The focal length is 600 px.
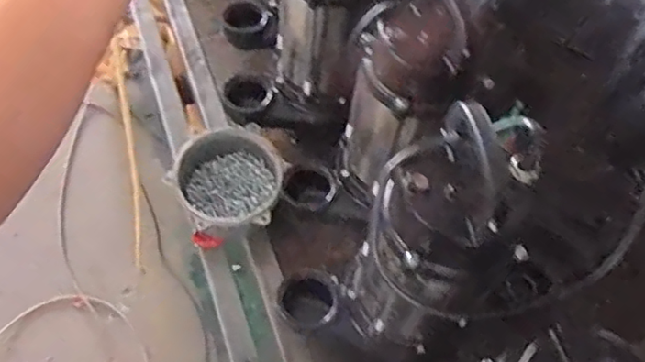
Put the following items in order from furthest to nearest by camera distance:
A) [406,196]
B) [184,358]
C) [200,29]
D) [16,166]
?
1. [184,358]
2. [200,29]
3. [406,196]
4. [16,166]

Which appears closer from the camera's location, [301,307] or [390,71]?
[390,71]

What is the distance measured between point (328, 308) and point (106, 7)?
45.0 cm

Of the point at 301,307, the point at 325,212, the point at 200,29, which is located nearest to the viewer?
the point at 301,307

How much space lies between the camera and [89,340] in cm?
162.1

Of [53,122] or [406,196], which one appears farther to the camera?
[406,196]

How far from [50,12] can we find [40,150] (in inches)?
3.71

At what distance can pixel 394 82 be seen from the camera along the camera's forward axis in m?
0.62

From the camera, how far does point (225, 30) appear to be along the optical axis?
3.299 feet

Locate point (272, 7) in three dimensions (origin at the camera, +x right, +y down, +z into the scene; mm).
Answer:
(-79, -272, 933)

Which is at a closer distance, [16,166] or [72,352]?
[16,166]

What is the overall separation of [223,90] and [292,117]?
141 millimetres

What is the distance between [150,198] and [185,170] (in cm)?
89.1

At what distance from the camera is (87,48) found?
38.6cm

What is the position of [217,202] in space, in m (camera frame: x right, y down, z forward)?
(-0.151, 0.030, 0.850)

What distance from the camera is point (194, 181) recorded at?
0.86 m

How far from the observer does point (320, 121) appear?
88.2cm

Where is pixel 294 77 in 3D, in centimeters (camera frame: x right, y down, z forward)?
(-4.2, -15.0, 86.5)

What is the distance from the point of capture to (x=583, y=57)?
39.61 inches

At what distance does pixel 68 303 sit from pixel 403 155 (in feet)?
4.60

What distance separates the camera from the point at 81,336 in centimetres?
161.9

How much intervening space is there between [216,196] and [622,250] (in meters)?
0.61

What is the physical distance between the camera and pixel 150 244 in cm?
166.9
